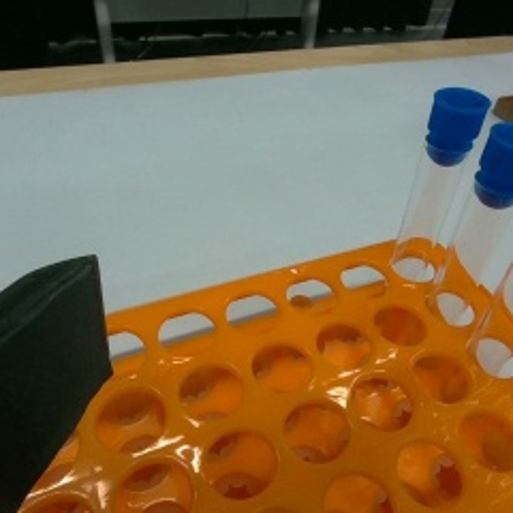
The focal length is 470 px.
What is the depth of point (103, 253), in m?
0.239
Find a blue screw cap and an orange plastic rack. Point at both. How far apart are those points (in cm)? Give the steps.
Blue screw cap: pixel (460, 110), depth ≈ 13.3 cm
Orange plastic rack: pixel (317, 405), depth ≈ 13.6 cm
Offset in the image plane ≈ 9.5 cm
Depth offset = 13.6 - 13.3 = 0.3 cm
Straight-line distance = sqrt(offset in the image plane^2 + depth offset^2) = sqrt(9.5^2 + 0.3^2) = 9.5 cm
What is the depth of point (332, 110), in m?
0.383
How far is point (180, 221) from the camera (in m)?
0.264
